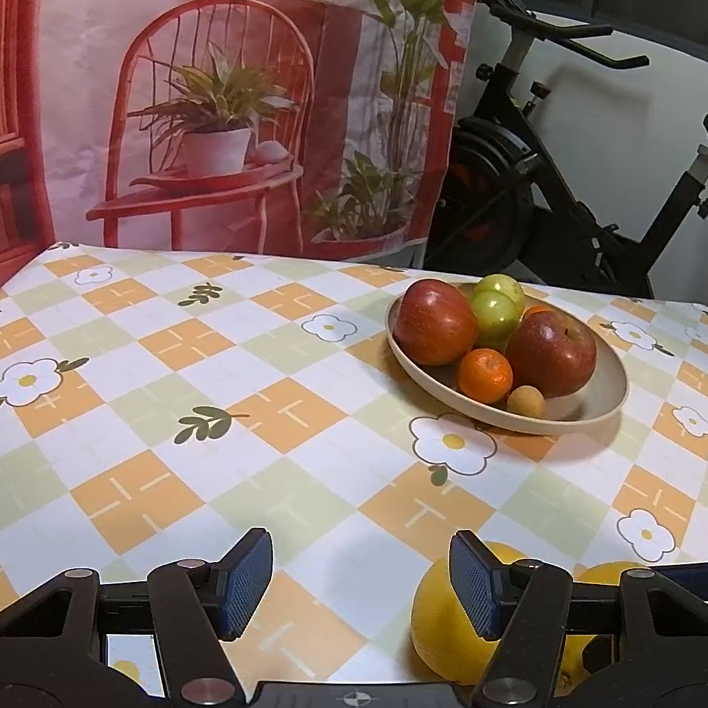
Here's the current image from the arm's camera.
- In the wrist camera's frame, what's the left/right, up/down and forward/back translation from the pale round bowl at [602, 397] to the green fruit at [499, 283]?
1. right: 7.0 cm, up: 9.8 cm, forward: 4.6 cm 2. left: 7.0 cm, up: 9.8 cm, forward: 4.6 cm 3. right: 7.0 cm, down: 9.8 cm, forward: 4.6 cm 4. left: 7.0 cm, down: 9.8 cm, forward: 4.6 cm
- 2
- The red apple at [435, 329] doesn't move. Which way, right or left, does the pale round bowl at [602, 397] need to travel in the image to reach it?
1. left 2. right
- 1
- In the wrist camera's frame, what's the left/right, up/down and forward/back translation from the exercise bike at [488, 224] to the red apple at [435, 329]?
1. left: 32.1 cm, up: 49.6 cm, back: 102.0 cm 2. right: 32.1 cm, up: 49.6 cm, back: 102.0 cm 3. left: 32.1 cm, down: 49.6 cm, back: 102.0 cm 4. right: 32.1 cm, down: 49.6 cm, back: 102.0 cm
- 3
- Is the measured width of the red apple below 3.8 cm?
1. Yes 2. No
- 2
